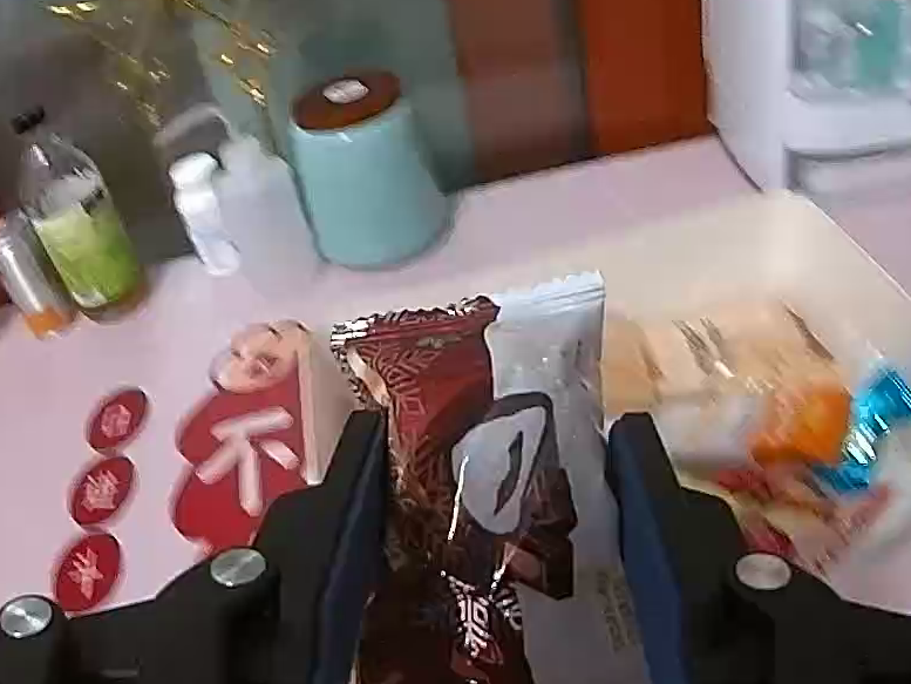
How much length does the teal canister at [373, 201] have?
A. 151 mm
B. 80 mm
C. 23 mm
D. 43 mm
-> A
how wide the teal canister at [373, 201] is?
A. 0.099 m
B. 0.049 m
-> A
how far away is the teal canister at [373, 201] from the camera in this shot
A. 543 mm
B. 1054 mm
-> A
